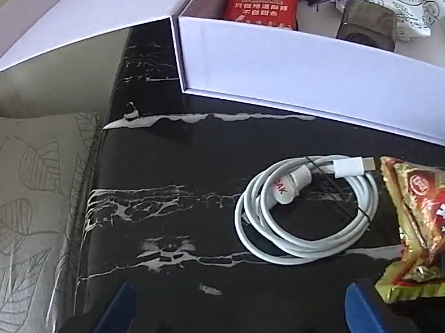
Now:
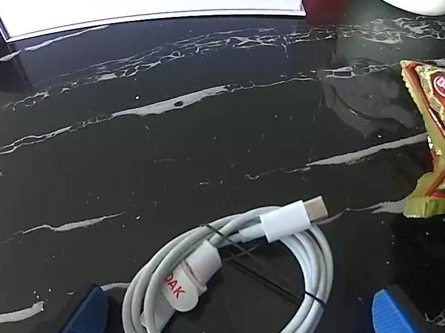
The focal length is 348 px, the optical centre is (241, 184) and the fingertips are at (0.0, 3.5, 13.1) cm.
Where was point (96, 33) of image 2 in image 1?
[302, 124]
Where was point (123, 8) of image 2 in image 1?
[337, 107]
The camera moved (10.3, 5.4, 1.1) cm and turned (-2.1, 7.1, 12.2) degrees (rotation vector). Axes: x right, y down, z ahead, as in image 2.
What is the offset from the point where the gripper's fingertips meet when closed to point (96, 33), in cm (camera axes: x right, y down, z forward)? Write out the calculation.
Same point in image 1: (302, 124)
Lens distortion: too large to triangulate
Depth by eye ≈ 20.9 cm
Right of the camera ≈ -9.9 cm
Down from the camera ≈ -10.4 cm
Offset = (right, down, depth) − fingertips = (-9.9, -10.4, 20.9) − (0.0, 3.5, 13.1) = (-9.9, -13.9, 7.8) cm
Would closing now pinch that exact spot? no
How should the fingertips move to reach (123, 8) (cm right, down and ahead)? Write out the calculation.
Same point in image 1: (337, 107)
Lens distortion: too large to triangulate
Depth by eye ≈ 20.6 cm
Right of the camera ≈ -8.0 cm
Down from the camera ≈ -12.1 cm
Offset = (right, down, depth) − fingertips = (-8.0, -12.1, 20.6) − (0.0, 3.5, 13.1) = (-8.0, -15.6, 7.5) cm
Would closing now pinch that exact spot? no
